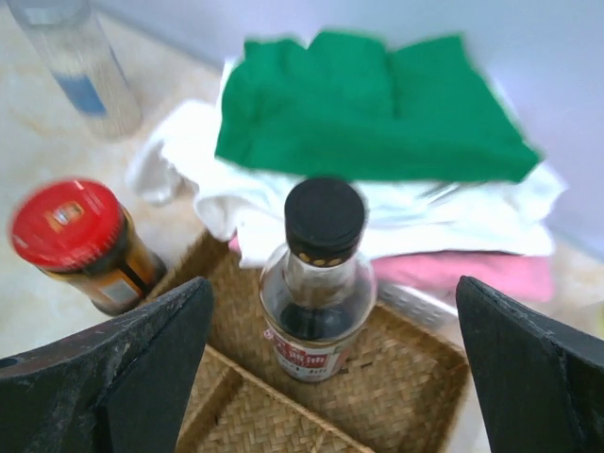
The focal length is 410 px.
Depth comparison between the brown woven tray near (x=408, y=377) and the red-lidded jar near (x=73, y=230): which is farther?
The brown woven tray
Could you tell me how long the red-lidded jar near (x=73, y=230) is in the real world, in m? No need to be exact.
Approx. 0.11 m
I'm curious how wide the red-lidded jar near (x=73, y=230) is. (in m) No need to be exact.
Approx. 0.06 m
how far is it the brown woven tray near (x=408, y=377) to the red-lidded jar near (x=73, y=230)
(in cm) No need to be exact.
Approx. 29 cm
